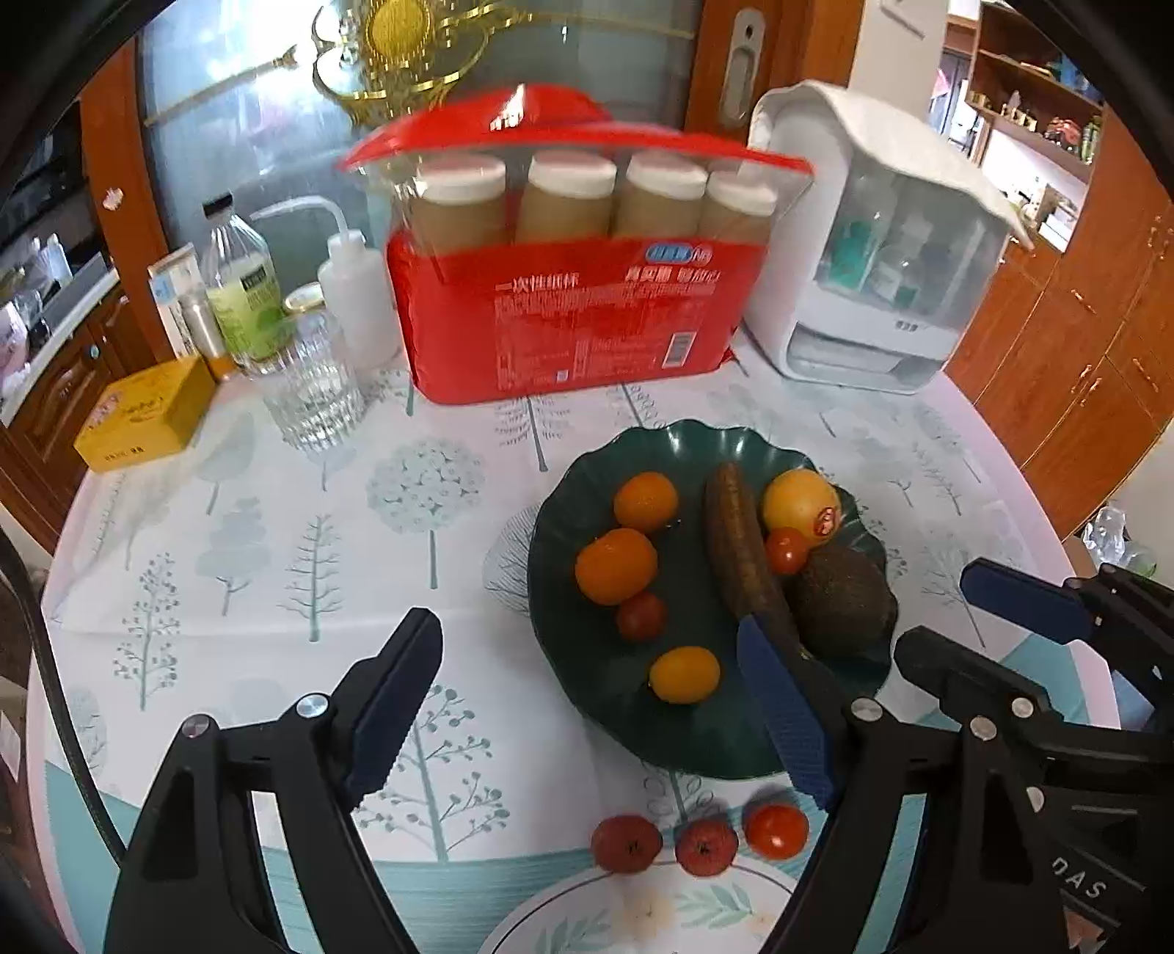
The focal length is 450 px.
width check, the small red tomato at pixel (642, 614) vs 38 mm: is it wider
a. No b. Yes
a
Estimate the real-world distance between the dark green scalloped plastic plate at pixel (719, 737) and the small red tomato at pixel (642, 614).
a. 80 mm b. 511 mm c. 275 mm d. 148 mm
a
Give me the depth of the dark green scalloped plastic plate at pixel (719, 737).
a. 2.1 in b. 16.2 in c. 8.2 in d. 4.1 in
c
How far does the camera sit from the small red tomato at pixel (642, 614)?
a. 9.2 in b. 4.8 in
a
